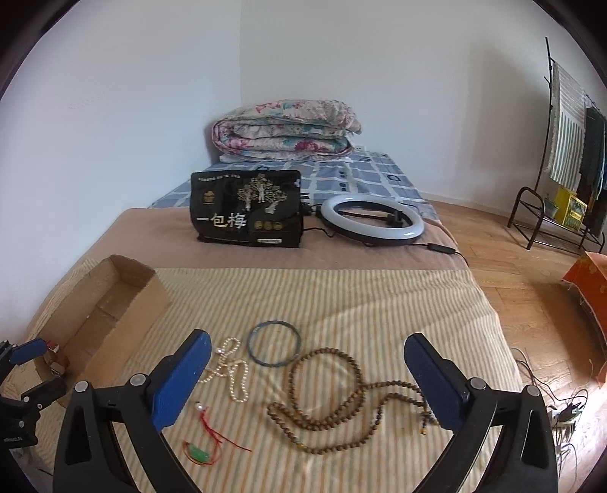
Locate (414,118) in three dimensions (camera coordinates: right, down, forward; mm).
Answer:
(743, -990, 1235)

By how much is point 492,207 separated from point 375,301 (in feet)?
6.41

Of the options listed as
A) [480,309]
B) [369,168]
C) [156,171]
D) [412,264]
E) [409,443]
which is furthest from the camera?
[369,168]

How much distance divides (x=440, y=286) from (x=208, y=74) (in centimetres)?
138.6

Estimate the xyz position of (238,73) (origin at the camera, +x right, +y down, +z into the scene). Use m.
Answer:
(-0.454, -1.300, 1.152)

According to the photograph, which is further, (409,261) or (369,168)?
(369,168)

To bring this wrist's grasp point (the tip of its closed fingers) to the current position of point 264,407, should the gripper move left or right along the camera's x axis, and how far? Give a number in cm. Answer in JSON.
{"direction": "left", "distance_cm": 4.5}

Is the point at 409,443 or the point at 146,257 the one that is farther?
the point at 146,257

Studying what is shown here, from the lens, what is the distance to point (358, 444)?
0.18 meters

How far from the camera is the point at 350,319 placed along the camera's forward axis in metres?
0.32

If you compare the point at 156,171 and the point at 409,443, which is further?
the point at 156,171

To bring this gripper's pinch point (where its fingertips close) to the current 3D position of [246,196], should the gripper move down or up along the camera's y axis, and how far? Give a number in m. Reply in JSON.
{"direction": "up", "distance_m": 0.167}

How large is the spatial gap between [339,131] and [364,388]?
1.08 metres

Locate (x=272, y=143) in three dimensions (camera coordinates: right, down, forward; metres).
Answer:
(-0.164, -0.602, 1.050)

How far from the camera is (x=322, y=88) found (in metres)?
1.21

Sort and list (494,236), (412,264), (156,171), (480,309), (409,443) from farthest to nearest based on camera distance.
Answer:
(494,236) → (156,171) → (412,264) → (480,309) → (409,443)

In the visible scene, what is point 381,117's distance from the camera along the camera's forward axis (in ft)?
4.21

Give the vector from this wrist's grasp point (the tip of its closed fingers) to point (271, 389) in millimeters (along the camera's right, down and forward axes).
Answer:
(-39, 106, 108)

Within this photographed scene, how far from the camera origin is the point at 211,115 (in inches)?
40.14

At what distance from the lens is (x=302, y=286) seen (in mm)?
370

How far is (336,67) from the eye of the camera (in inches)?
43.58

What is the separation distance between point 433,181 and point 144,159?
5.840 ft

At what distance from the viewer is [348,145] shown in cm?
103.1

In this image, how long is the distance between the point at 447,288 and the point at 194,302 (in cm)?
42.5

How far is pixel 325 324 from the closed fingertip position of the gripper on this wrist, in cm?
18.8

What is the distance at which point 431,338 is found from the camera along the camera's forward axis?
0.28 meters

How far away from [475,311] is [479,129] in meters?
1.68
